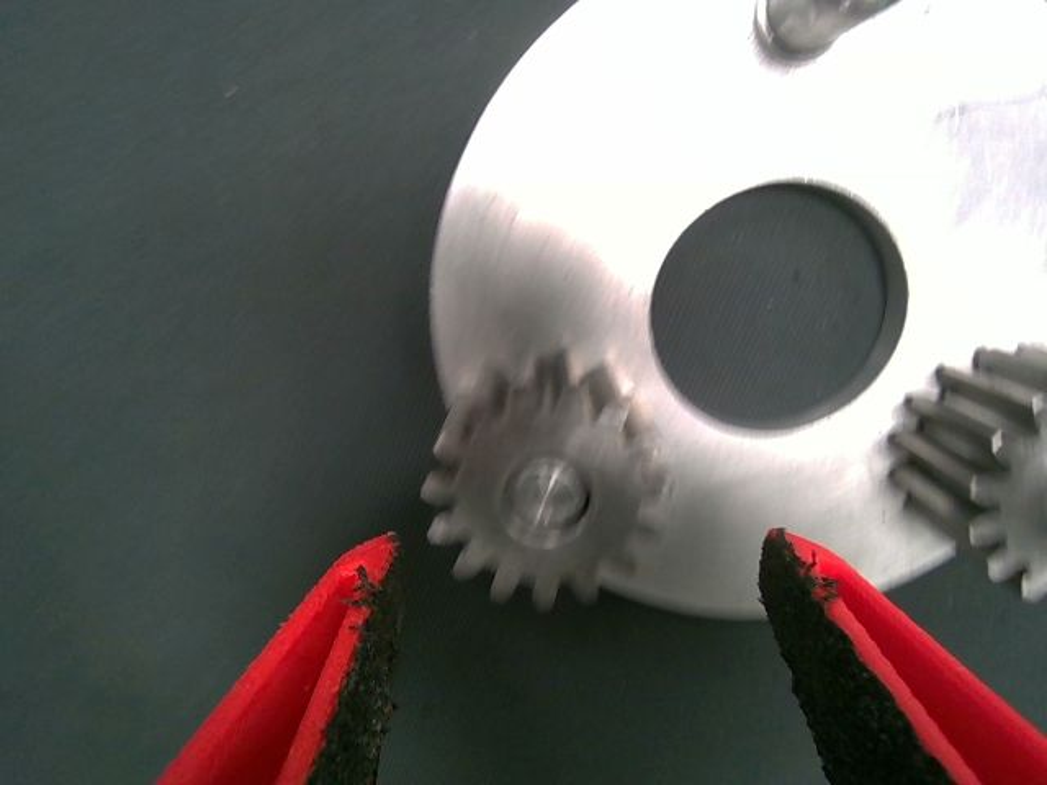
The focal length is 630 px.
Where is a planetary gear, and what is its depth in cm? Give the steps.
Pixel: (547, 486)
Endpoints: (436, 449), (656, 513)
Apparent span = sqrt((656 - 436)^2 + (513 - 449)^2) = 229 px
Real span ≈ 3.9 cm
Distance = focal length * real span / apparent span = 630 * 3.9 / 229 = 10.7 cm
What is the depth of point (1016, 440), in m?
0.097
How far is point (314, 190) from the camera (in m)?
0.117
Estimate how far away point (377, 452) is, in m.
0.132
